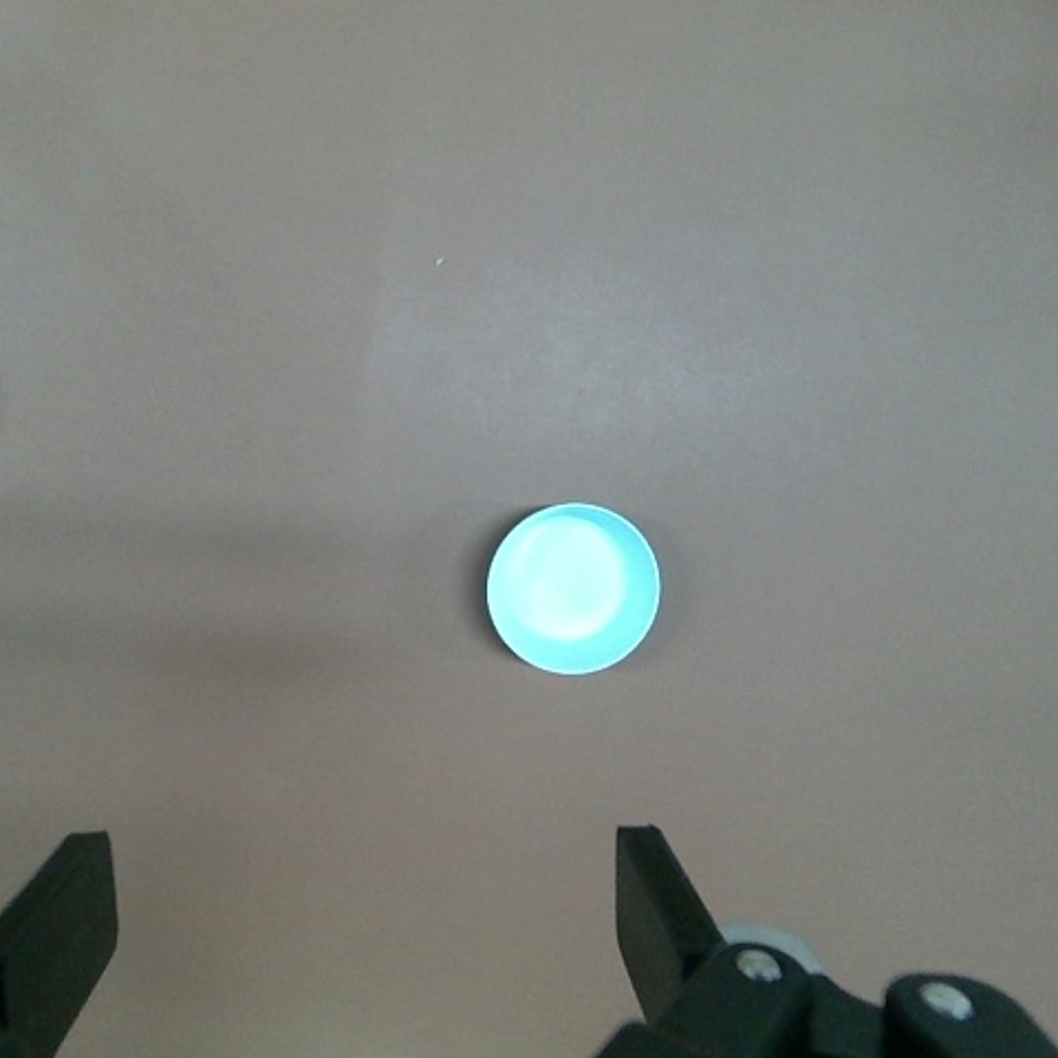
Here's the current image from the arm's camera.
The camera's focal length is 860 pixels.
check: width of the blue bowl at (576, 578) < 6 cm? no
